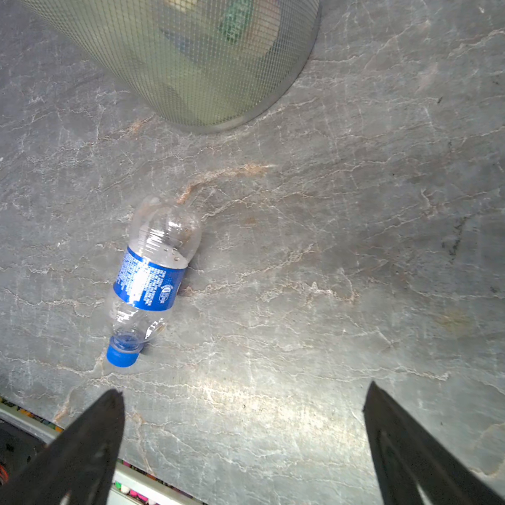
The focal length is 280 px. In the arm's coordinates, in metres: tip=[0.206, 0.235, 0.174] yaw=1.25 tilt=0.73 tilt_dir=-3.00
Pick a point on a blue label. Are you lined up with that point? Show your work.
Blue label: pixel (148, 283)
Spot straight below the gripper: (310, 337)
Offset right in the image ≈ -0.130 m
Offset up in the image ≈ 0.044 m
Image right, in the arm's axes = (cos(yaw), sin(yaw)) = (cos(1.25), sin(1.25)) = (0.315, 0.949)
Image up, in the arm's axes = (-sin(yaw), cos(yaw)) = (-0.949, 0.315)
Move = offset right × image right + offset up × image up = -0.130 × (0.315, 0.949) + 0.044 × (-0.949, 0.315) = (-0.083, -0.110) m
Target = tip + move = (0.206, 0.235) + (-0.083, -0.110) = (0.123, 0.125) m
Length of the move = √((-0.083)² + (-0.110)²) = 0.138 m
Lined up (within 0.02 m)? 0.138 ≥ 0.02, so no
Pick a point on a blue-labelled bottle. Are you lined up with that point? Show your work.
Blue-labelled bottle: pixel (165, 227)
Spot straight below the gripper: (310, 337)
Offset right in the image ≈ -0.114 m
Offset up in the image ≈ 0.090 m
Image right, in the arm's axes = (cos(yaw), sin(yaw)) = (cos(1.25), sin(1.25)) = (0.315, 0.949)
Image up, in the arm's axes = (-sin(yaw), cos(yaw)) = (-0.949, 0.315)
Move = offset right × image right + offset up × image up = -0.114 × (0.315, 0.949) + 0.090 × (-0.949, 0.315) = (-0.121, -0.080) m
Target = tip + move = (0.206, 0.235) + (-0.121, -0.080) = (0.085, 0.155) m
Length of the move = √((-0.121)² + (-0.080)²) = 0.145 m
Lined up (within 0.02 m)? 0.145 ≥ 0.02, so no
